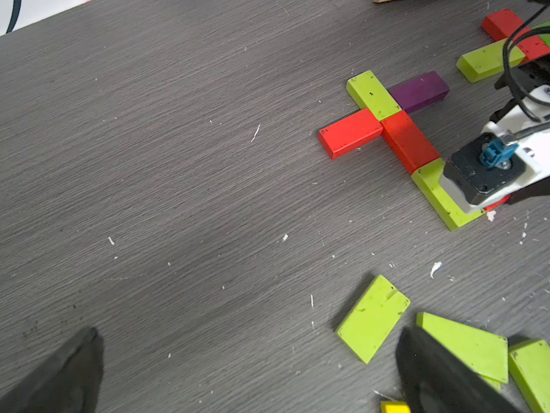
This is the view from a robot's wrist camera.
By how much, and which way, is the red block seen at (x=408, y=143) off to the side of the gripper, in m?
0.163 to the right

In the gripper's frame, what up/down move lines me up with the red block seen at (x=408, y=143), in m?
0.027 down

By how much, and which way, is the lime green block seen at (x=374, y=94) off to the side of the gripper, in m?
0.140 to the right

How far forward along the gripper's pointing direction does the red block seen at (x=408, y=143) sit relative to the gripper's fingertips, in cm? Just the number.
22.4

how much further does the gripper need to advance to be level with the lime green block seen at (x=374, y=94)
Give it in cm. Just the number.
27.1

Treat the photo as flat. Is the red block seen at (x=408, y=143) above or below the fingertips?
above

